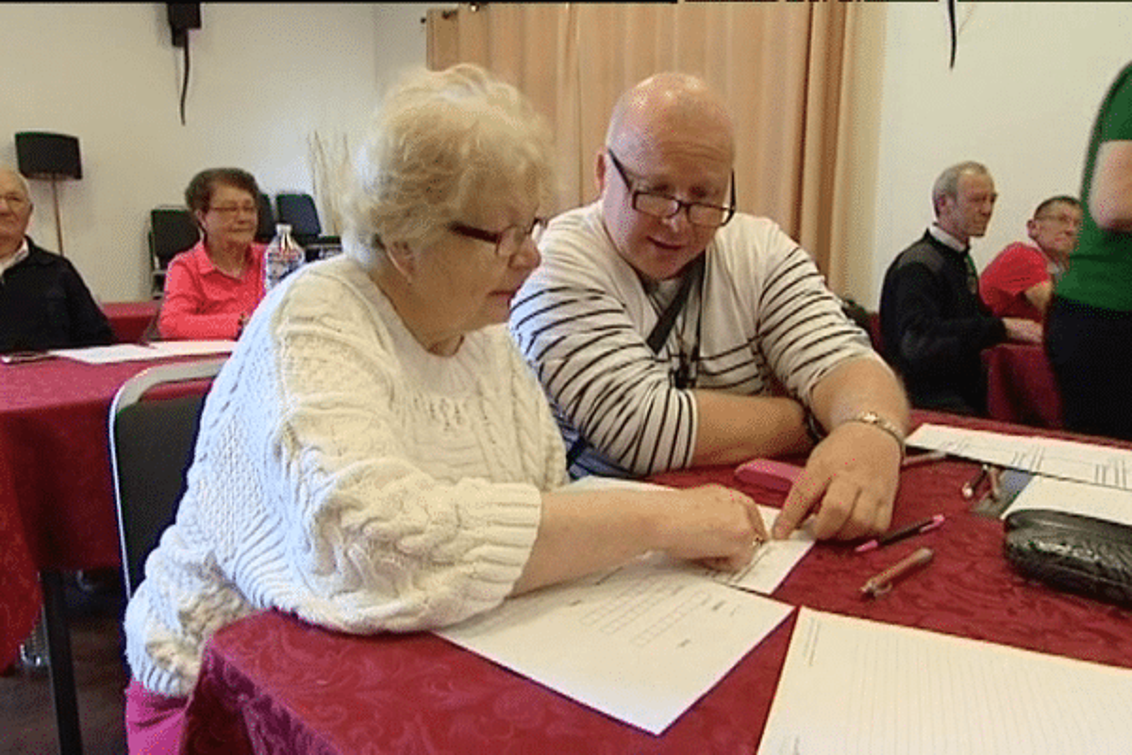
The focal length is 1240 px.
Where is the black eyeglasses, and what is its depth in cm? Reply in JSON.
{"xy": [674, 204], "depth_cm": 152.4}
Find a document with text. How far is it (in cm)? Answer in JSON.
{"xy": [625, 640], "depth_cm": 97.5}
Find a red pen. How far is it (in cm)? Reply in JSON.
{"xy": [902, 533], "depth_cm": 118.4}
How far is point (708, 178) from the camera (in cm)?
152.5
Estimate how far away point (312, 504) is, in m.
0.995
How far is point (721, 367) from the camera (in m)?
1.637
